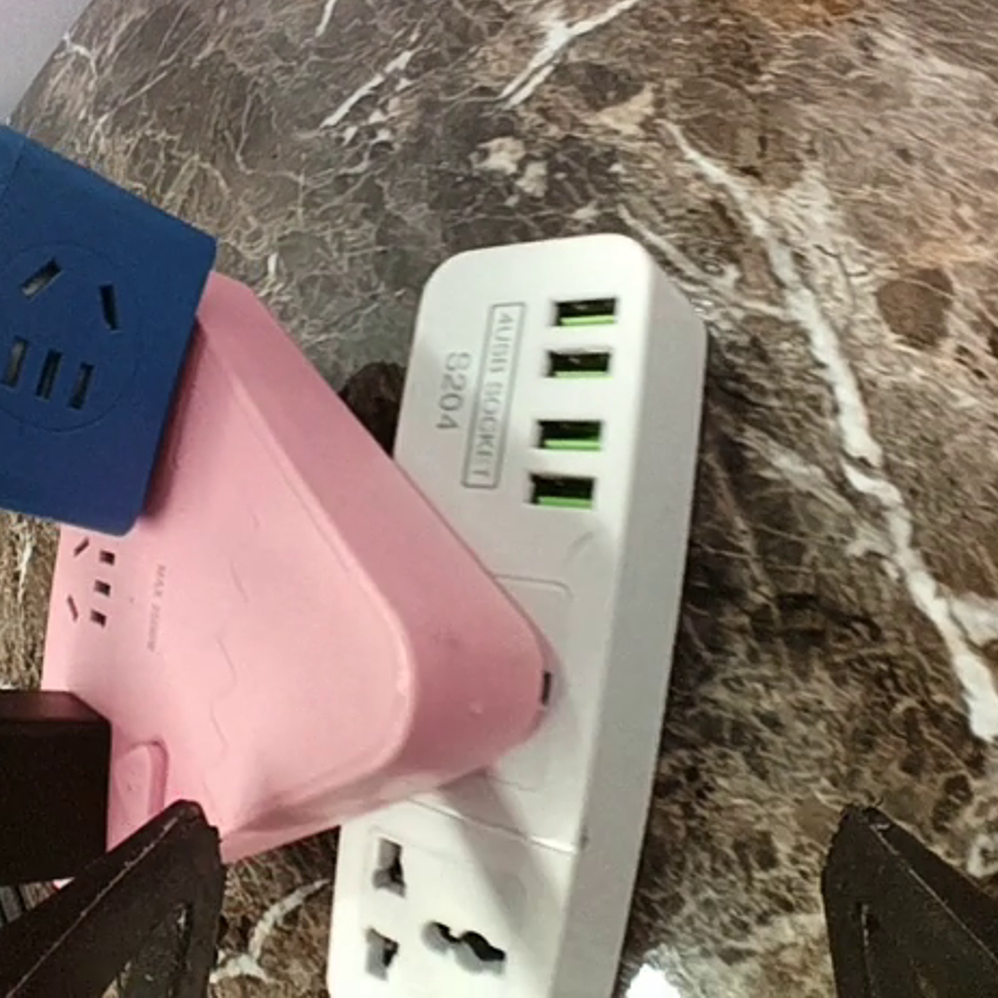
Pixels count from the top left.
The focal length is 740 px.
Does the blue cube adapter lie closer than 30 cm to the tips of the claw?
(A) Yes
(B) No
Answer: A
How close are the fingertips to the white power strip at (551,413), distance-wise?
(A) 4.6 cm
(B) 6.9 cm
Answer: B
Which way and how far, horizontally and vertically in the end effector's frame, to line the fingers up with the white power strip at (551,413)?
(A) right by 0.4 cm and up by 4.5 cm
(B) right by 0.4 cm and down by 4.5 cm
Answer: A
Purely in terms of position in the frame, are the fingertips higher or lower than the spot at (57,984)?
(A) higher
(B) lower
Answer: A
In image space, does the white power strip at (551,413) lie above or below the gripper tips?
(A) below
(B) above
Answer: B
